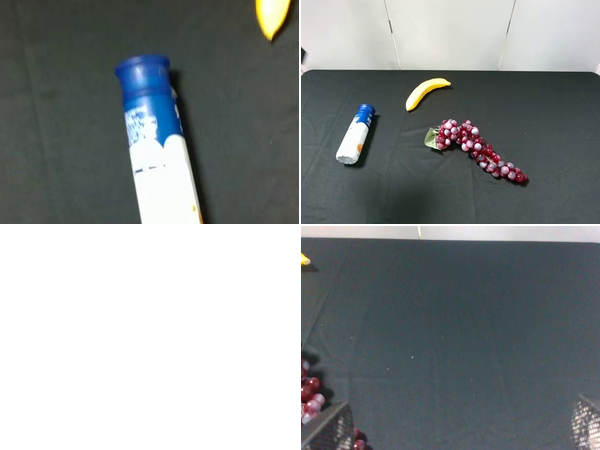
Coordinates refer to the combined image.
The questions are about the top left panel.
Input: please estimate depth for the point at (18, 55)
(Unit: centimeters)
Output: 42.5 cm
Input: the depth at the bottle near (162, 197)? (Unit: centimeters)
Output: 36.1 cm
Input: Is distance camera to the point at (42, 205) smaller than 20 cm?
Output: no
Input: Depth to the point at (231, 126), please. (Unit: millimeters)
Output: 416 mm
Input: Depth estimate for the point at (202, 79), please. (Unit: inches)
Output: 16.7 in
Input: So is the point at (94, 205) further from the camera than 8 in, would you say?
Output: yes
